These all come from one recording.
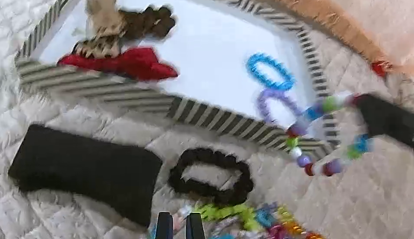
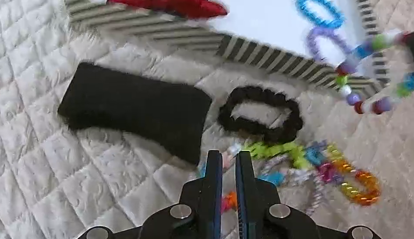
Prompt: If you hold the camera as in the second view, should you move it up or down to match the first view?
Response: up

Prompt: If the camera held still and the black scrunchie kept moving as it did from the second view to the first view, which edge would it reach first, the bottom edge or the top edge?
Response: the bottom edge

